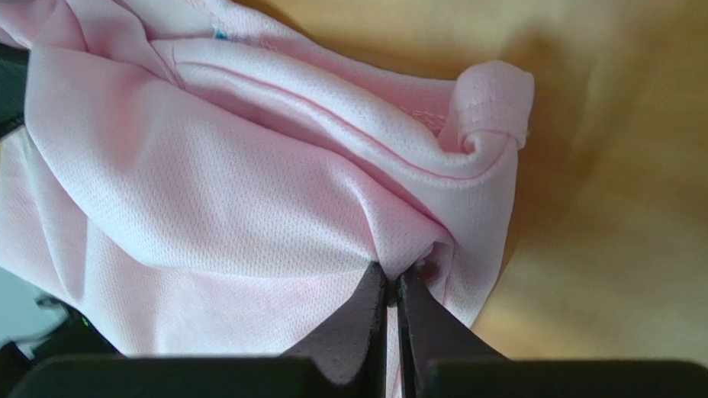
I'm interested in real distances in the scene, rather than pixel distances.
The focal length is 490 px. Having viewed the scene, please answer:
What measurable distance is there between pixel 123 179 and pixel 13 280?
0.791 m

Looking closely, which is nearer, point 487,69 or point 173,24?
point 487,69

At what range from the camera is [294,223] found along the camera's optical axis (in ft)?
0.445

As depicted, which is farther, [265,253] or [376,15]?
[265,253]

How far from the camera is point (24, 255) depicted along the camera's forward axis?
9.19 inches

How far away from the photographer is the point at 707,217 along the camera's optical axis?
3.52 inches

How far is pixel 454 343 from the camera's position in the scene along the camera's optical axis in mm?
80

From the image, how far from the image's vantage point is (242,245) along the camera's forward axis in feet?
0.476

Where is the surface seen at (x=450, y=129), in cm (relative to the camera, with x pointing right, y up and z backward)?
(2.2, 1.6, -11.1)

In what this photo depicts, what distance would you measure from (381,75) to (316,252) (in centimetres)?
5.1

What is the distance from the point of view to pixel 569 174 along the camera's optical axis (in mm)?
104

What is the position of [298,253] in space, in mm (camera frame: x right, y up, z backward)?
(-15, -15, -140)

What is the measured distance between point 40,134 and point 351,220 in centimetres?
10.7

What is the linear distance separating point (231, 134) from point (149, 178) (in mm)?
30

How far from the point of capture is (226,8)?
139 mm

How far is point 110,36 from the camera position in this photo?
0.173 m

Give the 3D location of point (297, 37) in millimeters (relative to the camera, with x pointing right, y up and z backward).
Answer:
(-14, 42, -131)

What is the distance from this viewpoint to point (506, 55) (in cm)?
9.8

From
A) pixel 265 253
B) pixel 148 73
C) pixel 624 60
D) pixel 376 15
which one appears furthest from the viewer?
pixel 148 73

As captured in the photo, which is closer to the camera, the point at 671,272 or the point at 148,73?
the point at 671,272

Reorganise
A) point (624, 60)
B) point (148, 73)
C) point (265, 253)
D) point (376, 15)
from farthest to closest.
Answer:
1. point (148, 73)
2. point (265, 253)
3. point (376, 15)
4. point (624, 60)

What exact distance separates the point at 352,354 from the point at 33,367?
55.7 centimetres

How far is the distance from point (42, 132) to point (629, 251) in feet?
0.570
